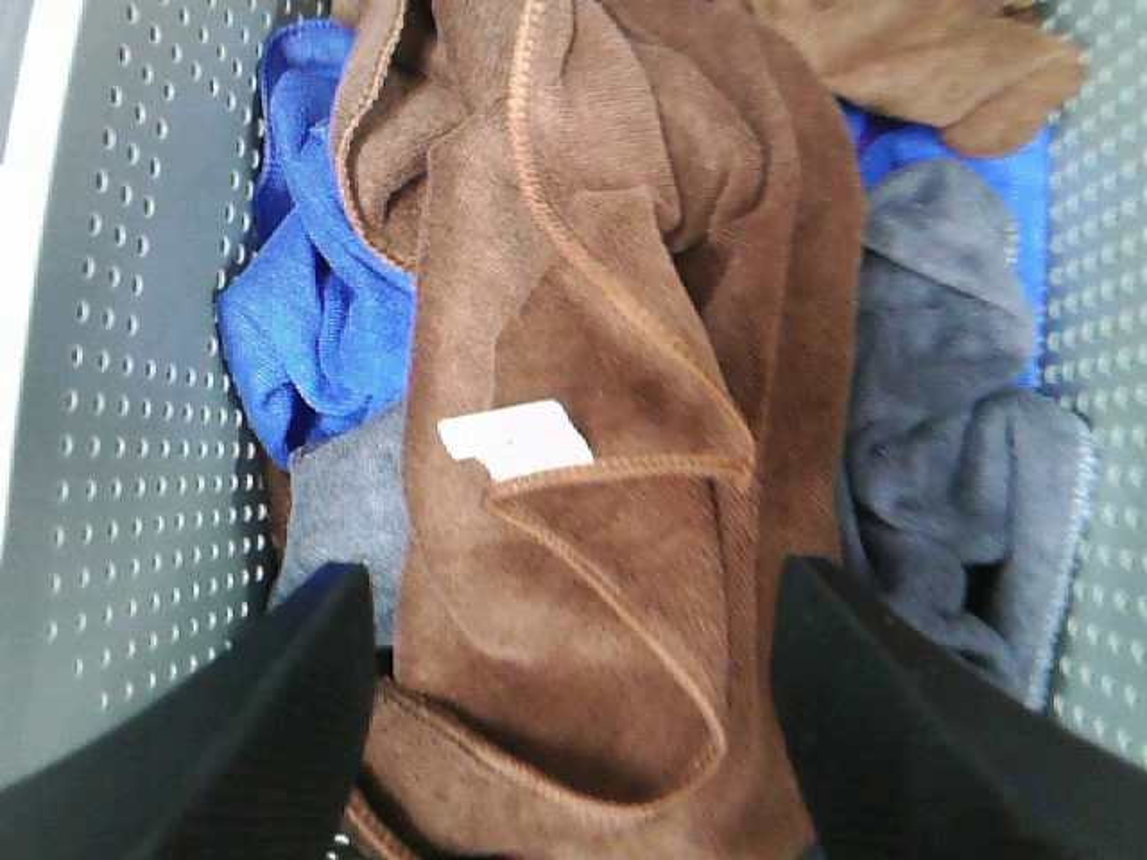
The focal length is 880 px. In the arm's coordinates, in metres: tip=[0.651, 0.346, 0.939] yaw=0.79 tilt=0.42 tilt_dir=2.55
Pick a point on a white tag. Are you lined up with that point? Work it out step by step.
White tag: pixel (531, 438)
Spot straight below the gripper: (594, 534)
Error right in the image ≈ -0.015 m
Error up in the image ≈ 0.024 m
Image right, in the arm's axes = (cos(yaw), sin(yaw)) = (cos(0.79), sin(0.79)) = (0.704, 0.710)
Image up, in the arm's axes = (-sin(yaw), cos(yaw)) = (-0.710, 0.704)
Move = error right × image right + error up × image up = -0.015 × (0.704, 0.710) + 0.024 × (-0.710, 0.704) = (-0.028, 0.006) m
Goal = tip + move = (0.651, 0.346) + (-0.028, 0.006) = (0.623, 0.352) m
Length of the move = √((-0.028)² + 0.006²) = 0.029 m
Lined up (within 0.02 m)? 0.029 ≥ 0.02, so no
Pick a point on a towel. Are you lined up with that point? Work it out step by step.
Towel: pixel (889, 147)
Spot straight below the gripper: (594, 534)
Error right in the image ≈ 0.093 m
Error up in the image ≈ 0.122 m
Image right, in the arm's axes = (cos(yaw), sin(yaw)) = (cos(0.79), sin(0.79)) = (0.704, 0.710)
Image up, in the arm's axes = (-sin(yaw), cos(yaw)) = (-0.710, 0.704)
Move = error right × image right + error up × image up = 0.093 × (0.704, 0.710) + 0.122 × (-0.710, 0.704) = (-0.021, 0.152) m
Goal = tip + move = (0.651, 0.346) + (-0.021, 0.152) = (0.630, 0.498) m
Length of the move = √((-0.021)² + 0.152²) = 0.153 m
Lined up (within 0.02 m)? 0.153 ≥ 0.02, so no
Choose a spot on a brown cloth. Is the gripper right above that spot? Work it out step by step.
Brown cloth: pixel (612, 187)
Spot straight below the gripper: (594, 534)
Error right in the image ≈ 0.003 m
Error up in the image ≈ 0.093 m
Image right, in the arm's axes = (cos(yaw), sin(yaw)) = (cos(0.79), sin(0.79)) = (0.704, 0.710)
Image up, in the arm's axes = (-sin(yaw), cos(yaw)) = (-0.710, 0.704)
Move = error right × image right + error up × image up = 0.003 × (0.704, 0.710) + 0.093 × (-0.710, 0.704) = (-0.064, 0.068) m
Goal = tip + move = (0.651, 0.346) + (-0.064, 0.068) = (0.587, 0.414) m
Length of the move = √((-0.064)² + 0.068²) = 0.093 m
Lined up (within 0.02 m)? 0.093 ≥ 0.02, so no
